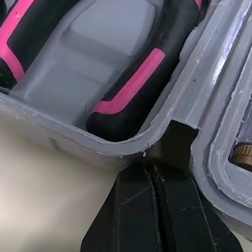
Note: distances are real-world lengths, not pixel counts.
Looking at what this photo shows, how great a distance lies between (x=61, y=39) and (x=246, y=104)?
0.203 ft

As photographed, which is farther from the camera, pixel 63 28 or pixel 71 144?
pixel 63 28

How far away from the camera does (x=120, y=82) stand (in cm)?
9.3

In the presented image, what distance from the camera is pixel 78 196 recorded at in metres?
0.094

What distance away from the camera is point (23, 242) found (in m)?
0.090

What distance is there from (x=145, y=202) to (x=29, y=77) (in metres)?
0.055

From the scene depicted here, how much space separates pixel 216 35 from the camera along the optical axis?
0.101 m

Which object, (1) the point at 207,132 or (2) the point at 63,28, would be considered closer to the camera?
(1) the point at 207,132

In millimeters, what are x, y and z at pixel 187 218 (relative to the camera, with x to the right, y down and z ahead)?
(13, 20, 68)

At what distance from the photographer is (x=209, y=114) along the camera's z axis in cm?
8.7

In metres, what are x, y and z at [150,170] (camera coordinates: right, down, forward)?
(0.007, 0.012, 0.088)

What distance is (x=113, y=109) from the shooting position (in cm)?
8.7

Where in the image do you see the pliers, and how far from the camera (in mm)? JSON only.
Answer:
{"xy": [161, 39], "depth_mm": 100}

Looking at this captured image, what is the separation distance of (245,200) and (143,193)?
24 millimetres

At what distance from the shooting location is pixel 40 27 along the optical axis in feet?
0.345

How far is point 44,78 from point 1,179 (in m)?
0.034

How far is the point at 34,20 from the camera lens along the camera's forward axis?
0.337 ft
